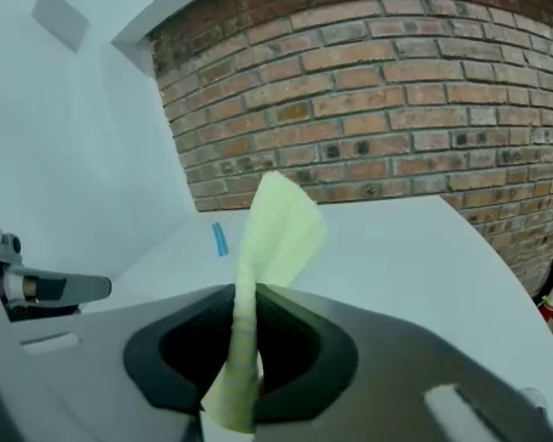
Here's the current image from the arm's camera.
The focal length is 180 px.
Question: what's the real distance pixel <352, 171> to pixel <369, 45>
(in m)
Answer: ~0.327 metres

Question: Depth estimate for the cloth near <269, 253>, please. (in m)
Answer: ~0.122 metres

